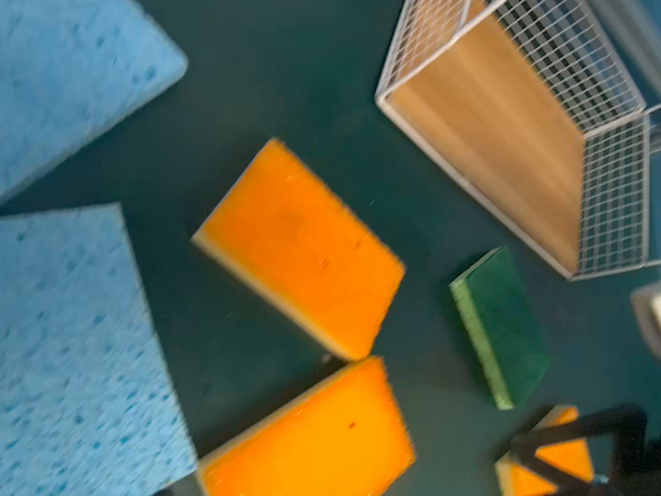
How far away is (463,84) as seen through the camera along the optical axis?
346mm

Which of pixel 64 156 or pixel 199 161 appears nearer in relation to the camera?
pixel 64 156

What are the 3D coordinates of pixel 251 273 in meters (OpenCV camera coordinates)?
(-0.038, 0.013, 0.213)

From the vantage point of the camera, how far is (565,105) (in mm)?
451

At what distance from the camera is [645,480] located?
0.19 meters

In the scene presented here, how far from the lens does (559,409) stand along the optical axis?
0.36 meters

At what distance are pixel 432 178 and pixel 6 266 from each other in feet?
0.86

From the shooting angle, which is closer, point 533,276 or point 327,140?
point 327,140

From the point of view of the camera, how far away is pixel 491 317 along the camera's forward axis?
30.7cm

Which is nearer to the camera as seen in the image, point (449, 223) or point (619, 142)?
point (449, 223)

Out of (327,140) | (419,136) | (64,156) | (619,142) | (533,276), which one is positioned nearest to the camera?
(64,156)

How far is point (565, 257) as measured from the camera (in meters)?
0.40

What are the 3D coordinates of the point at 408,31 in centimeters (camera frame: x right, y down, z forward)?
(6.3, -16.0, 31.5)

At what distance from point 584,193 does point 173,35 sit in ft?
1.44

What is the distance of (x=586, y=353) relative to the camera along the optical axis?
1.346ft

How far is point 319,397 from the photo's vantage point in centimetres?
22.3

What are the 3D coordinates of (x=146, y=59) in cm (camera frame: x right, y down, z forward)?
(-8.6, -8.5, 20.9)

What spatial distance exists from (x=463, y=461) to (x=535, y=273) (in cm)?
18.7

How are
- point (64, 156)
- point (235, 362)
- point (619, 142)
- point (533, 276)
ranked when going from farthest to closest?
point (619, 142) → point (533, 276) → point (235, 362) → point (64, 156)

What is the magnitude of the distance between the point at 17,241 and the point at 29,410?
61 mm

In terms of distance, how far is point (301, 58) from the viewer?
0.28 m

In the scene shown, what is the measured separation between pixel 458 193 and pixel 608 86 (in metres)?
0.28

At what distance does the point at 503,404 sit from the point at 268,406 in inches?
7.92
